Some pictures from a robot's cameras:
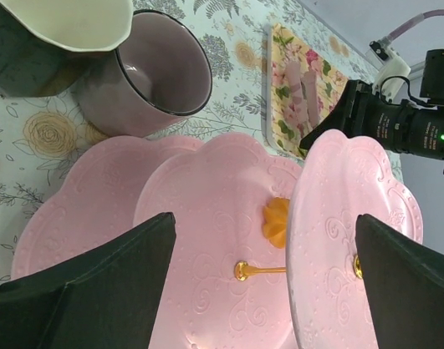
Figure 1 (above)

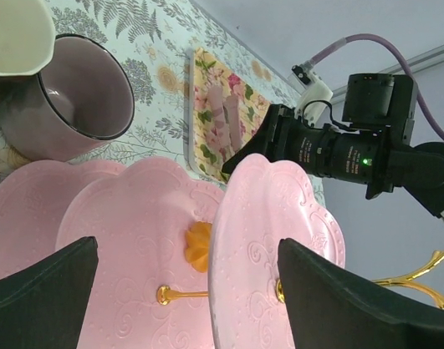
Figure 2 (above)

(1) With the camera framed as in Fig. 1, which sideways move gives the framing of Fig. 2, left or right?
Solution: Right.
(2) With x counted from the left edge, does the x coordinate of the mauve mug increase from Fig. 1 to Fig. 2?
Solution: No.
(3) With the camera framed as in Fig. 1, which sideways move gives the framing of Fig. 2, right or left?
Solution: Right.
